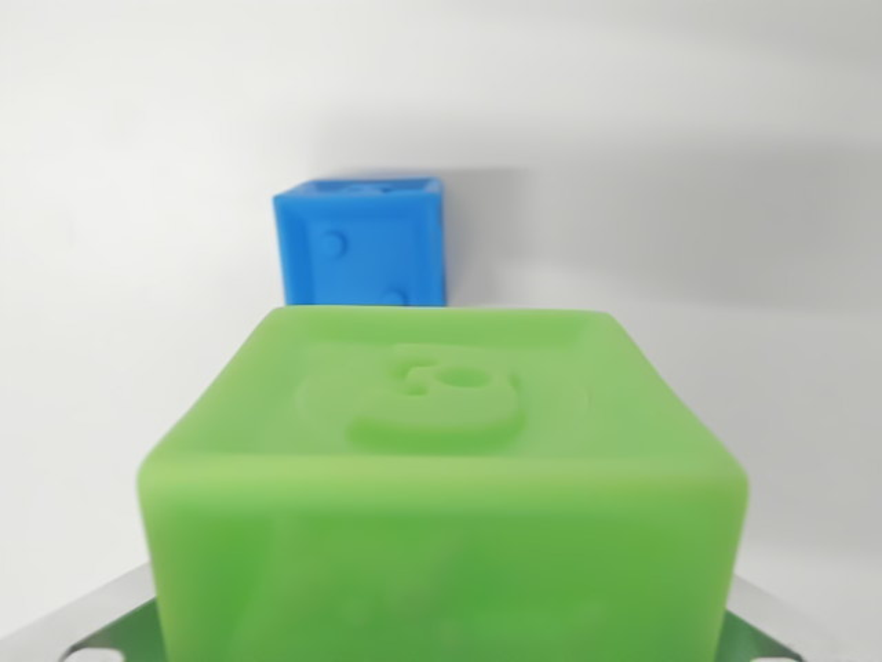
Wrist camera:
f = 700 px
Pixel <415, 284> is 0.048 meters above the tabletop.
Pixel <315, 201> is 0.048 meters above the tabletop.
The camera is 0.280 meters above the tabletop.
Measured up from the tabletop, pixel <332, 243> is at 0.048 meters.
